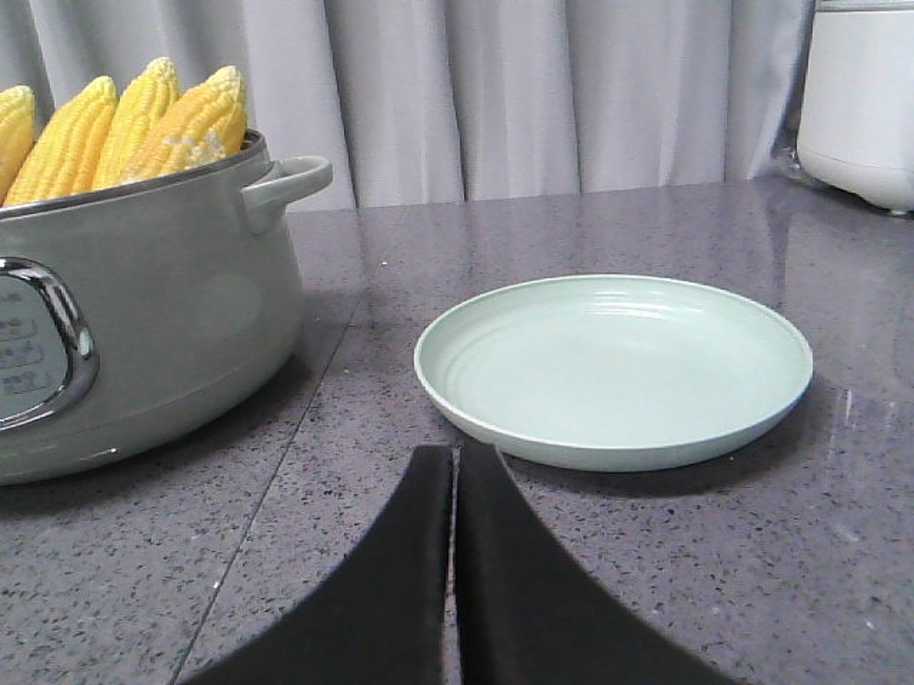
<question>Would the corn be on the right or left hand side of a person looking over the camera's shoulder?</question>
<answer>left</answer>
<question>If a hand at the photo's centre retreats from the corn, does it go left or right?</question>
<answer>right</answer>
